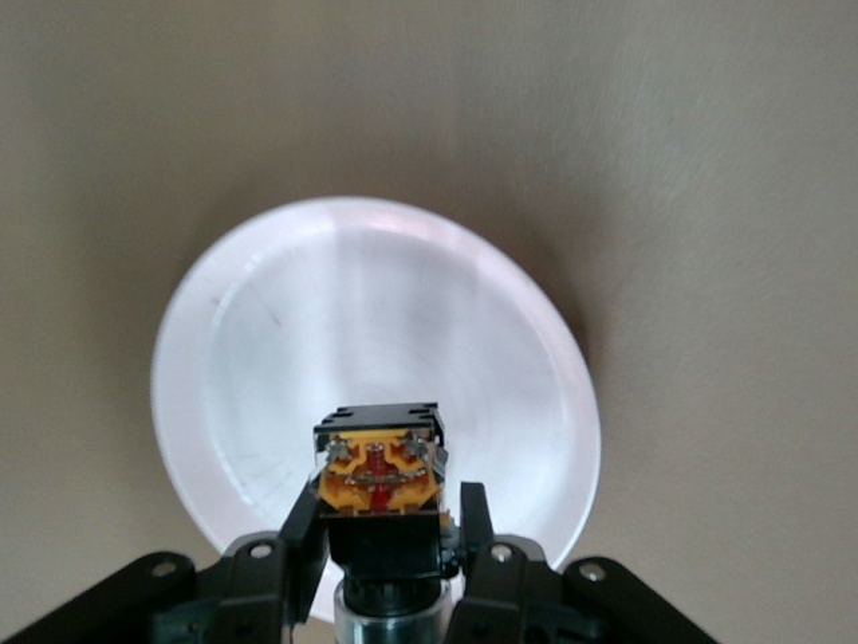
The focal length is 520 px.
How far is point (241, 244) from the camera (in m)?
0.20
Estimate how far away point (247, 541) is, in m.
0.12
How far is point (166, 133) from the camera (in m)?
0.21
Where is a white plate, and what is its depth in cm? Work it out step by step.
Pixel: (329, 305)
Opposite edges: (153, 368), (591, 387)
Span in pixels = sqrt((591 - 153)^2 + (387 - 368)^2) = 438 px
Physical span: about 17.9 cm
Depth = focal length * physical span / span in pixels = 520 * 17.9 / 438 = 21.3 cm
